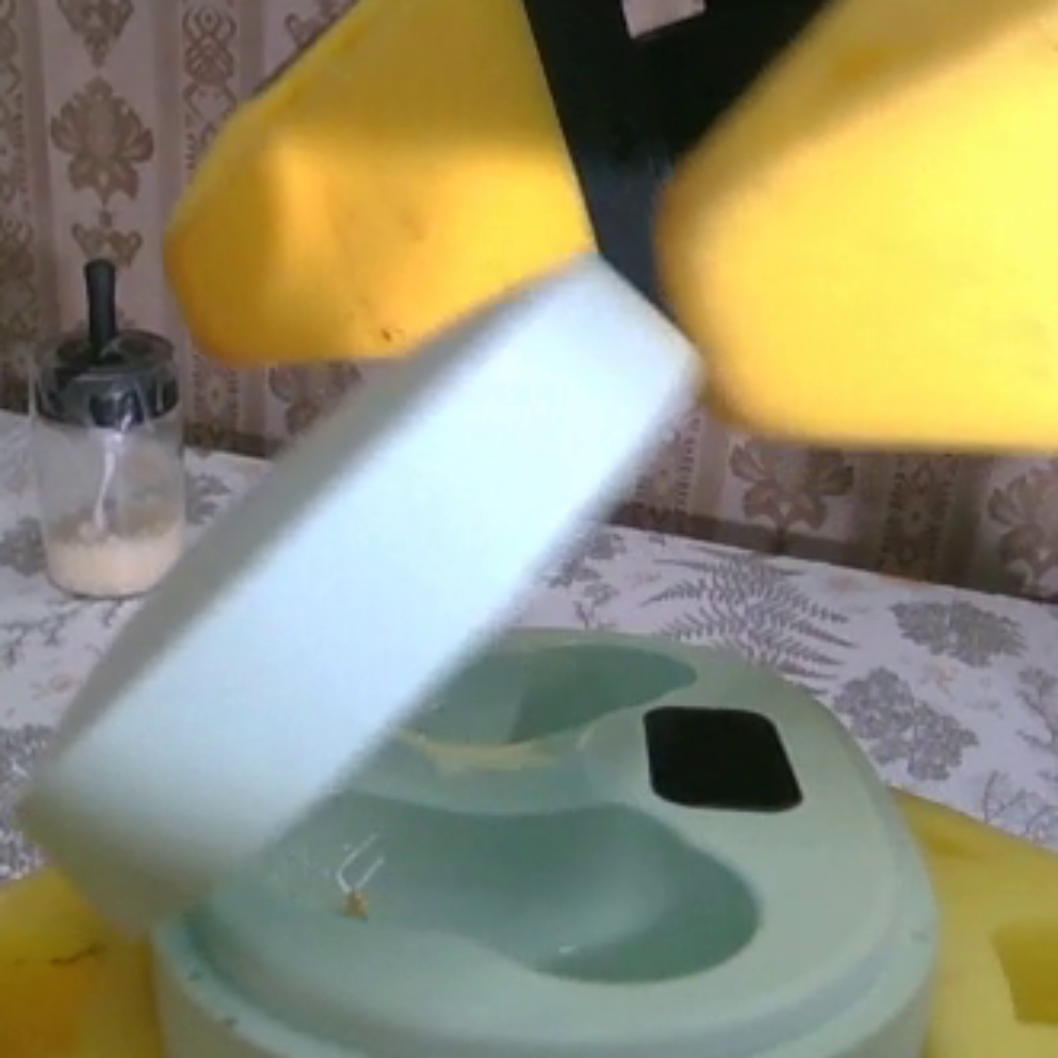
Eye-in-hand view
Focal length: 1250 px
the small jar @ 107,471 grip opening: 61 millimetres
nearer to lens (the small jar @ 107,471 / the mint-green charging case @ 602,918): the mint-green charging case
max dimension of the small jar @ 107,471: 152 millimetres
